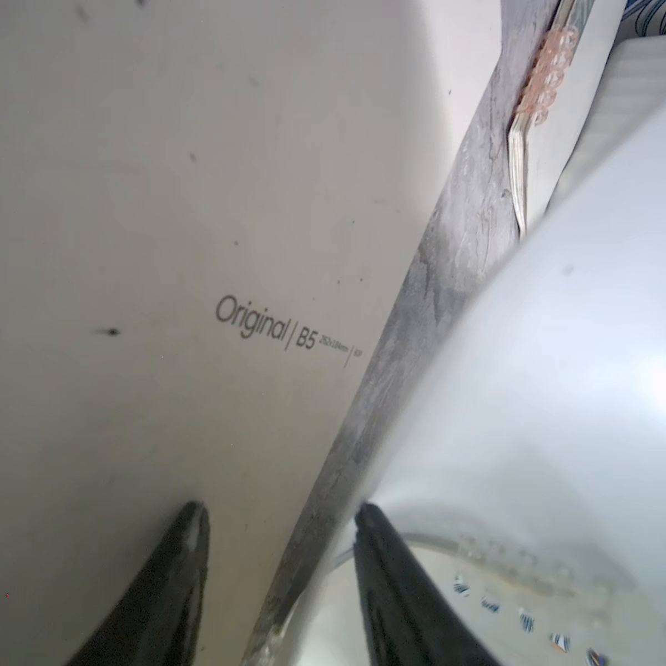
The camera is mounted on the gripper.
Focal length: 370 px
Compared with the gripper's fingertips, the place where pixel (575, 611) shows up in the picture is lower.
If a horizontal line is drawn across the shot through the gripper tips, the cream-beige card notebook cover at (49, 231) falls above it.
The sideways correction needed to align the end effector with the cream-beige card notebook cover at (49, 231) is 0.03 m left.
